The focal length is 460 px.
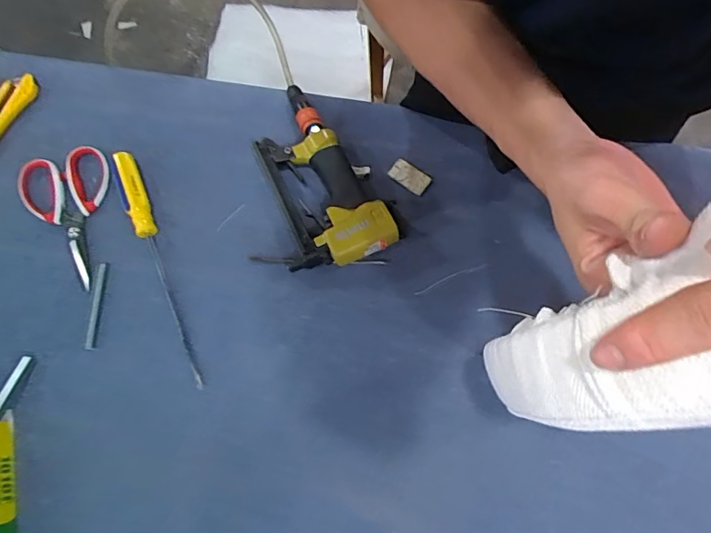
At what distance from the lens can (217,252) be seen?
1.843ft

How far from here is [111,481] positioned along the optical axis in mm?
489

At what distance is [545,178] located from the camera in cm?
28.0

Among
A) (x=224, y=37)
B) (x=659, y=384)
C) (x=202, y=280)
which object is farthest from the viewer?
(x=224, y=37)

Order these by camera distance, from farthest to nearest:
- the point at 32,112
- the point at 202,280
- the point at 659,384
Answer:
the point at 32,112, the point at 202,280, the point at 659,384

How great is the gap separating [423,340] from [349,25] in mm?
1506

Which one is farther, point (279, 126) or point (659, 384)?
point (279, 126)

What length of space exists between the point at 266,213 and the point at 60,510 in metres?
0.374

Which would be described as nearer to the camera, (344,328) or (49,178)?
(344,328)

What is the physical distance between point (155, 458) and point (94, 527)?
8.0cm

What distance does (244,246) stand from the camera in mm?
561

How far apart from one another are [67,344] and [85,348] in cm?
2.1

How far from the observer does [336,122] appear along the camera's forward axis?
0.614m

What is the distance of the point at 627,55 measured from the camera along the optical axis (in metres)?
0.370

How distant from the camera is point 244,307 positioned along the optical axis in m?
0.542

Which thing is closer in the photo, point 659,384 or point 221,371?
point 659,384

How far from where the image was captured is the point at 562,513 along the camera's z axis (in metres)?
0.463

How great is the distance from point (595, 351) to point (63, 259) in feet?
2.005

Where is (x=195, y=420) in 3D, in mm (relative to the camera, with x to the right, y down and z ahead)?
(-171, 165, 505)

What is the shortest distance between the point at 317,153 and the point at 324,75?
1186 mm

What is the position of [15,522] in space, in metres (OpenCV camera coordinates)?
(-0.336, 0.254, 0.478)

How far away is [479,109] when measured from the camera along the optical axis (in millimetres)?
341

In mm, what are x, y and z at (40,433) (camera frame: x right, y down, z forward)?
(-337, 179, 516)
